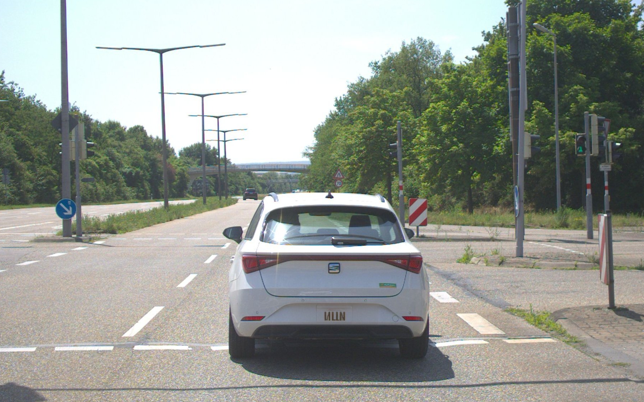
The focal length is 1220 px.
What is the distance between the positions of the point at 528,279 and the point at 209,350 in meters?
9.16

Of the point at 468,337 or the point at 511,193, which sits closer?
the point at 468,337

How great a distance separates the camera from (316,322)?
961 centimetres

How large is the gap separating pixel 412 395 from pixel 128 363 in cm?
282

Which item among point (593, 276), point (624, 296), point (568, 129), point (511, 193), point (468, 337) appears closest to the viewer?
point (468, 337)

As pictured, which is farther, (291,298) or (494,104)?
(494,104)

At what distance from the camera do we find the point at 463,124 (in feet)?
200

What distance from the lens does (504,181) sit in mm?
64282

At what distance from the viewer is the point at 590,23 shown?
182 feet

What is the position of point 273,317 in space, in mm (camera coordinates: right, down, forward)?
(-383, 905, 9602)

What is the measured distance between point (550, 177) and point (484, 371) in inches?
2013

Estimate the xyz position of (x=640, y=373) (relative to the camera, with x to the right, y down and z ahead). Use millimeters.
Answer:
(2570, 1387, 9862)

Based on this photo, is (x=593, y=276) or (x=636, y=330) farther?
(x=593, y=276)

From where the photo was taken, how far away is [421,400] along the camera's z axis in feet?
28.9

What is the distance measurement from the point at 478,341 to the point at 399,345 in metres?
1.95

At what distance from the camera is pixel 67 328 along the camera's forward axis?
42.5 ft

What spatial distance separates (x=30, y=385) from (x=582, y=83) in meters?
48.2

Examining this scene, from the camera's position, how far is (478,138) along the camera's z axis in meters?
58.9

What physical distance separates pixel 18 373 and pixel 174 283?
29.8 feet

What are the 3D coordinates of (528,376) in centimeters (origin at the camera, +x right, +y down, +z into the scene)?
(164, 138, 971)

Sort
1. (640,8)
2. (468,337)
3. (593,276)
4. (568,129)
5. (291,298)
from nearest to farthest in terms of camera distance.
(291,298), (468,337), (593,276), (568,129), (640,8)

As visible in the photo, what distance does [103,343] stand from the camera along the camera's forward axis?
11.8 metres

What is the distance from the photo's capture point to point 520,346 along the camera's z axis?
1155cm
